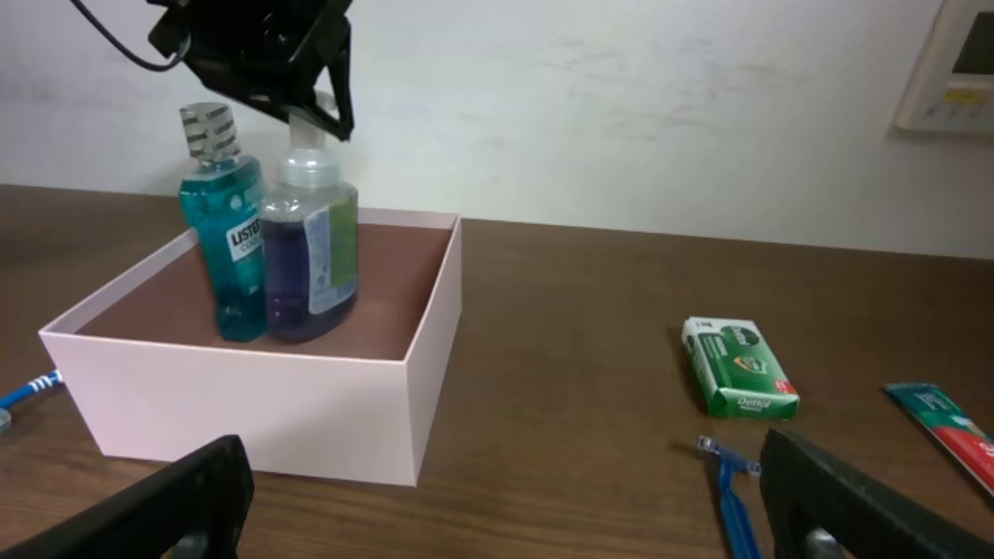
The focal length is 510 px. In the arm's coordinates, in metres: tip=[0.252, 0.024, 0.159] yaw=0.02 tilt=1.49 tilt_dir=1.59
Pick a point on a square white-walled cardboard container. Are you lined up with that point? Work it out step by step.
Square white-walled cardboard container: at (247, 412)
Going straight down, the gripper lands: below the picture
Gap right in the picture ≈ -0.126 m
Gap up in the picture ≈ 0.130 m
Picture right, in the arm's axes = (cos(yaw), sin(yaw)) = (cos(0.02), sin(0.02)) = (1.000, 0.020)
Picture up, in the arm's axes = (-sin(yaw), cos(yaw)) = (-0.020, 1.000)
Move = gap right · picture right + gap up · picture up = -0.126 · (1.000, 0.020) + 0.130 · (-0.020, 1.000) = (-0.129, 0.127) m
Goal = tip + move = (0.252, 0.024) + (-0.129, 0.127) = (0.123, 0.151) m
Length of the move = √((-0.129)² + 0.127²) = 0.181 m
Lined up (within 0.02 m)? 0.181 ≥ 0.02, so no
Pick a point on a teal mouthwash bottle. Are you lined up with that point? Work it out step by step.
Teal mouthwash bottle: at (233, 233)
Going straight down, the gripper lands: below the picture
Gap right in the picture ≈ -0.182 m
Gap up in the picture ≈ 0.257 m
Picture right, in the arm's axes = (cos(yaw), sin(yaw)) = (cos(0.02), sin(0.02)) = (1.000, 0.020)
Picture up, in the arm's axes = (-sin(yaw), cos(yaw)) = (-0.020, 1.000)
Move = gap right · picture right + gap up · picture up = -0.182 · (1.000, 0.020) + 0.257 · (-0.020, 1.000) = (-0.187, 0.253) m
Goal = tip + move = (0.252, 0.024) + (-0.187, 0.253) = (0.065, 0.277) m
Length of the move = √((-0.187)² + 0.253²) = 0.315 m
Lined up (within 0.02 m)? 0.315 ≥ 0.02, so no
